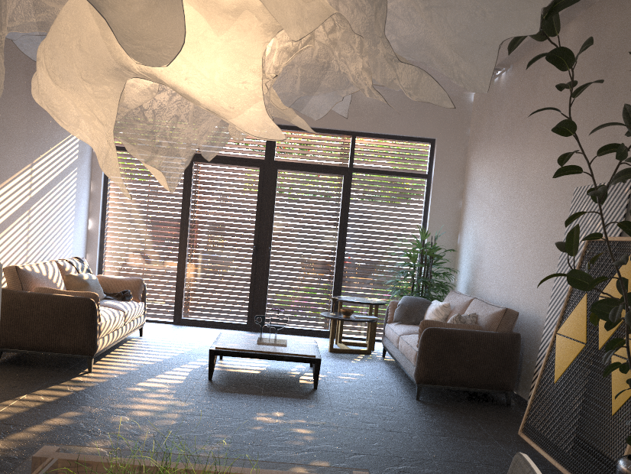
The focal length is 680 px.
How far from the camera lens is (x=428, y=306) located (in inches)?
313

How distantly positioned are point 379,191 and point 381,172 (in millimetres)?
269

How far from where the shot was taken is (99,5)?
82cm

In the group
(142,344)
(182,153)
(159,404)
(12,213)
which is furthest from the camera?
(142,344)

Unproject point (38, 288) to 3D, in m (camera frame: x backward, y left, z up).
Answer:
(-6.09, 2.53, -0.47)

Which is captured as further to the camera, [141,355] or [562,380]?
[141,355]

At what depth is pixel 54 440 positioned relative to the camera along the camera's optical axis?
4.10 metres

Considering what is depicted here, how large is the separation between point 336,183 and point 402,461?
18.8ft

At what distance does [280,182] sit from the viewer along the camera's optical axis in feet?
31.5

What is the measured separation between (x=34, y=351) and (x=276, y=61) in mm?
5607

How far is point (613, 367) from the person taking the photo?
3.73 metres

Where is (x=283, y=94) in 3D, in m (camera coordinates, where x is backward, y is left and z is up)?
(-1.41, 0.07, 0.29)

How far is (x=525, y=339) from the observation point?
6570 mm

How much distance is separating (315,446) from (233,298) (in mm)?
5260

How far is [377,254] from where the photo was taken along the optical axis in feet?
31.7

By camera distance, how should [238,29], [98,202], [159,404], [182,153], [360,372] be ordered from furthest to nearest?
[98,202]
[360,372]
[159,404]
[182,153]
[238,29]

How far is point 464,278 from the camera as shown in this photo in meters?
8.98

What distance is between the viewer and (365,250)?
9660mm

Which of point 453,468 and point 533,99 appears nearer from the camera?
point 453,468

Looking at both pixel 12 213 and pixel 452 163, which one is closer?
pixel 12 213

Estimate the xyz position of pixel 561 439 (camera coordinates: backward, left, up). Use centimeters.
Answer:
(-504, -185, -152)

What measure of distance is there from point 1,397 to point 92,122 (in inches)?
182

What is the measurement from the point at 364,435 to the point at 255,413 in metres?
0.88
